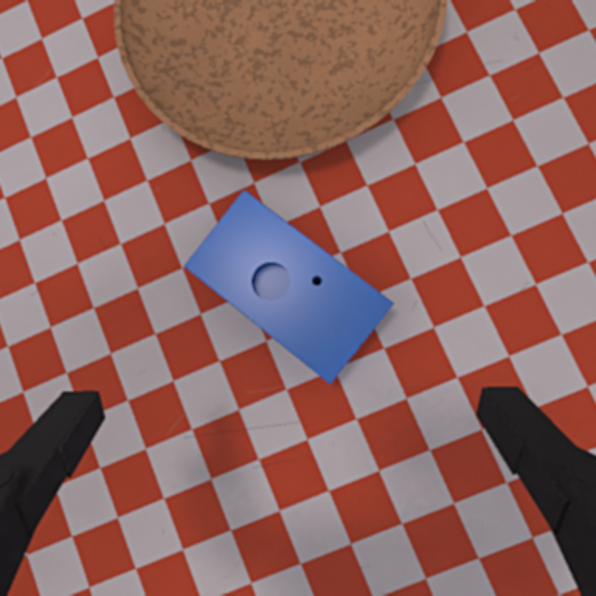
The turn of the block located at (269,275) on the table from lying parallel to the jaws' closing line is 39 deg.
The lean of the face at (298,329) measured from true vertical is 90 deg.
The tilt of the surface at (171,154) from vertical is 90 deg.
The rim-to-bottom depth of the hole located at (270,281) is 8 mm.
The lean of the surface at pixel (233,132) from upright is 65 deg.
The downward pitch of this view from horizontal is 84 deg.
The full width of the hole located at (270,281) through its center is 18 mm.
